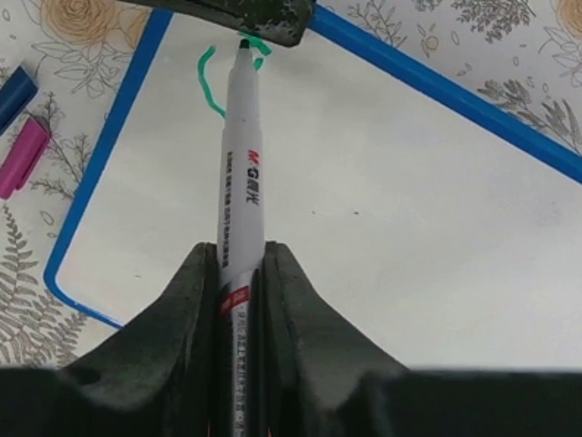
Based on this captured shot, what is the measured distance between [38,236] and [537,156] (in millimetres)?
243

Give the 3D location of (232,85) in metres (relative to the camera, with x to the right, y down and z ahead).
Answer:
(-0.015, -0.034, 0.161)

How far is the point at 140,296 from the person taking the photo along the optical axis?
292 mm

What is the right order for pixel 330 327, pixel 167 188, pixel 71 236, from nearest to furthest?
pixel 330 327 < pixel 167 188 < pixel 71 236

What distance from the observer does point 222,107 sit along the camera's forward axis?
0.641ft

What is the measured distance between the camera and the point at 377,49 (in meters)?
0.169

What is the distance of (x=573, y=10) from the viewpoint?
0.374 m

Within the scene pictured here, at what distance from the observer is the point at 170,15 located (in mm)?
175

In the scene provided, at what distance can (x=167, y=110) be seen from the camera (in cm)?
20.0

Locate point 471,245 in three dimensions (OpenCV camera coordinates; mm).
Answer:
(63, 9, 230)

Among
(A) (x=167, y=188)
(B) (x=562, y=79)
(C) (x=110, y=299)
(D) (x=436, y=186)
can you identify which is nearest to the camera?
(D) (x=436, y=186)

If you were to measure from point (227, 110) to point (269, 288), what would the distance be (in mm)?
58

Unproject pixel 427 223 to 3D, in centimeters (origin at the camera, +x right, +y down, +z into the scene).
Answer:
(4.7, 0.1, 22.4)

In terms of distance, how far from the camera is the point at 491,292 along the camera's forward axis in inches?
9.82

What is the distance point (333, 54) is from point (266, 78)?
23 mm

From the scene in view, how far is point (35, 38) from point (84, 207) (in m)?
0.112

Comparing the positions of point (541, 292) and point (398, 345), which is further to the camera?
point (398, 345)

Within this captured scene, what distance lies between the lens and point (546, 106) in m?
0.379

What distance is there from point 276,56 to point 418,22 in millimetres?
200

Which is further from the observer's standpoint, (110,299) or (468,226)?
(110,299)

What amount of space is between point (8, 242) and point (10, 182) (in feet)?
0.111

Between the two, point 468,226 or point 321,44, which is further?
point 468,226

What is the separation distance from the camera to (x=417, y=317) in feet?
0.883
